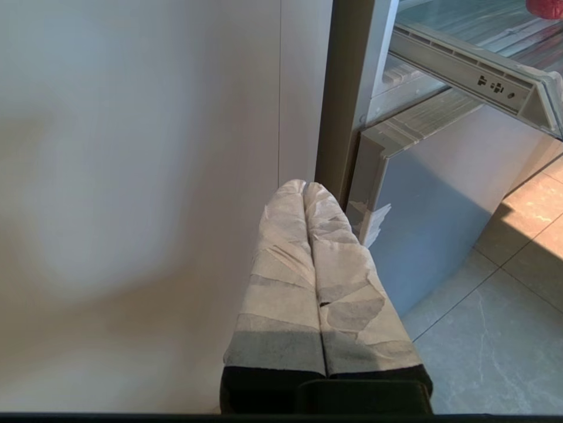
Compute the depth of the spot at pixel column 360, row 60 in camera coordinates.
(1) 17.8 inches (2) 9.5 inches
(1)
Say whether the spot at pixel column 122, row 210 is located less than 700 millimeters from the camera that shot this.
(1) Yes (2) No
(1)
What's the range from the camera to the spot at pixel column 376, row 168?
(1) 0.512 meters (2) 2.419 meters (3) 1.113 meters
(1)
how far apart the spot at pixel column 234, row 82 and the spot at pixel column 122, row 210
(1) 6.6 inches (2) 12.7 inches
(1)
